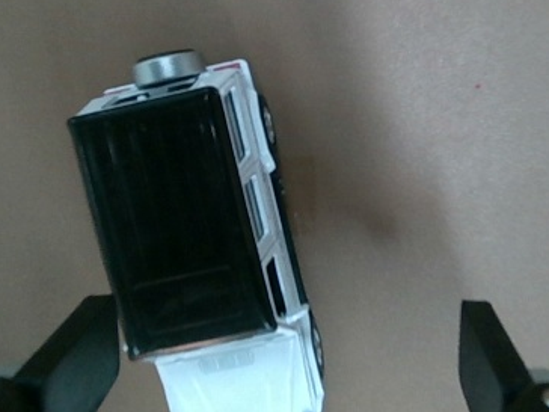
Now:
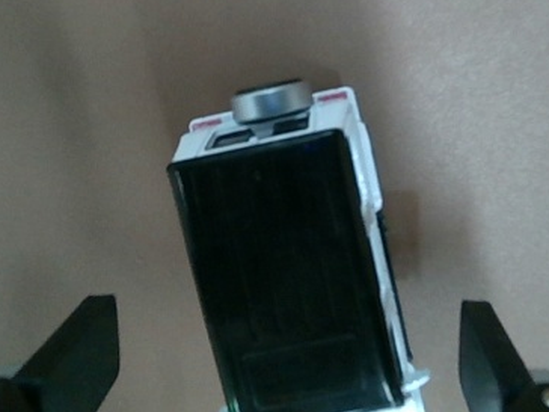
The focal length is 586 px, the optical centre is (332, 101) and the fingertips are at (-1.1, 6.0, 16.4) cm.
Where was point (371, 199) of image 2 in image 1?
[258, 156]
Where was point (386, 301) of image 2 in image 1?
[270, 243]
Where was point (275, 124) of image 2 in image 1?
[168, 88]
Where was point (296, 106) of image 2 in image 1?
[187, 72]
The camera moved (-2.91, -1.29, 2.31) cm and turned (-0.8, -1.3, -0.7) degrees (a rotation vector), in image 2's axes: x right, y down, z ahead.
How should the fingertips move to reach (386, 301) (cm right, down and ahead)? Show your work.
Match in image 1: (270, 243)
Lens distortion: small
Corrected for the turn = (270, 243) rotated by (0.8, 1.3, 0.7) degrees = (282, 233)
Parallax in x = 282 - 386 = -104 px
Pixels from centre = 282 - 332 = -50 px
Depth = (focal length · move right - pixels from centre · move ahead) / parallax = (586 · (-2.91) - (-50) · 2.31) / (-104) = (-1705.26 - (-115.5)) / (-104) = -1589.76 / (-104) = 15.3 cm
Right of the camera = (x - centre x) · depth / focal length = (386 - 332) · 15.3 / 586 = 1.4 cm
Down from the camera = (y - centre y) · depth / focal length = (301 - 101) · 15.3 / 586 = 5.2 cm
Offset = (right, down, depth) - fingertips = (1.4, 5.2, 15.3) - (-1.1, 6.0, 16.4) = (2.5, -0.8, -1.1) cm
Would closing now pinch that exact spot? maybe
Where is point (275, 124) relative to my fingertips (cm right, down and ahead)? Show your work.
Match in image 1: (168, 88)
Lens distortion: small
Corrected for the turn = (168, 88) rotated by (0.8, 1.3, 0.7) degrees = (182, 78)
Parallax in x = 182 - 275 = -93 px
Pixels from centre = 182 - 332 = -150 px
Depth = (focal length · move right - pixels from centre · move ahead) / parallax = (586 · (-2.91) - (-150) · 2.31) / (-93) = (-1705.26 - (-346.5)) / (-93) = -1358.76 / (-93) = 14.6 cm
Right of the camera = (x - centre x) · depth / focal length = (275 - 332) · 14.6 / 586 = -1.4 cm
Down from the camera = (y - centre y) · depth / focal length = (124 - 101) · 14.6 / 586 = 0.6 cm
Offset = (right, down, depth) - fingertips = (-1.4, 0.6, 14.6) - (-1.1, 6.0, 16.4) = (-0.3, -5.4, -1.8) cm
Would closing now pinch that exact spot? no
